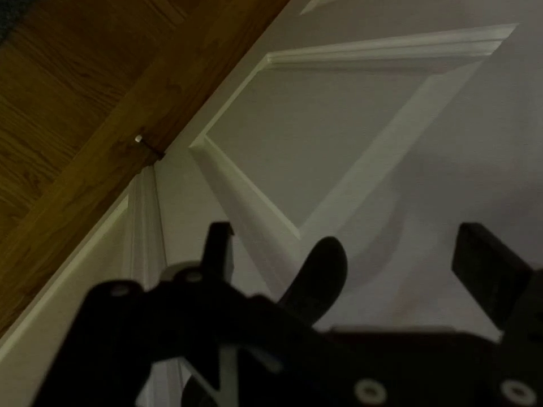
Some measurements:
(1) closer one? the lever at (319, 277) / the wooden floor at (45, 113)
Solution: lever
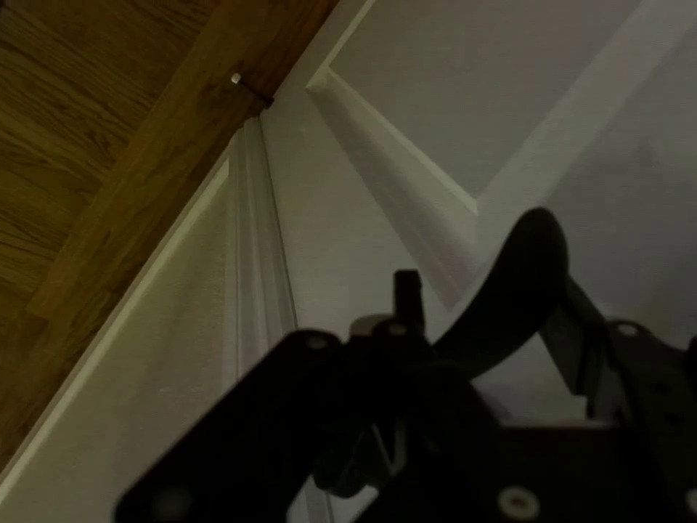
(2) closer one? pixel (551, 145) / the lever at (518, 282)
Solution: lever at (518, 282)
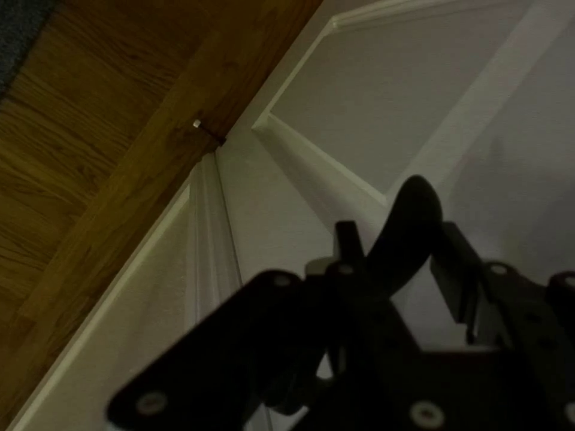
(3) closer one? the handle at (411, 206) / pixel (45, 92)
Solution: handle at (411, 206)
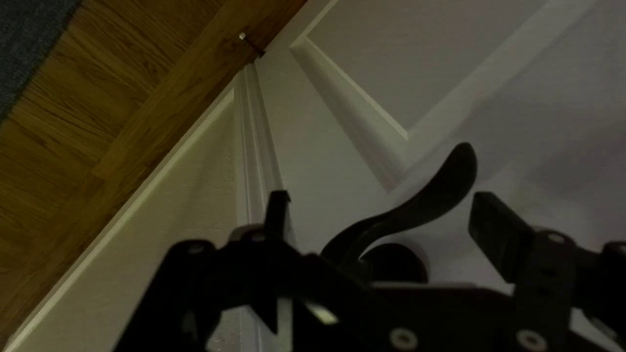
(4) closer one? pixel (31, 300) / the thin door stop at (252, 45)
Solution: thin door stop at (252, 45)
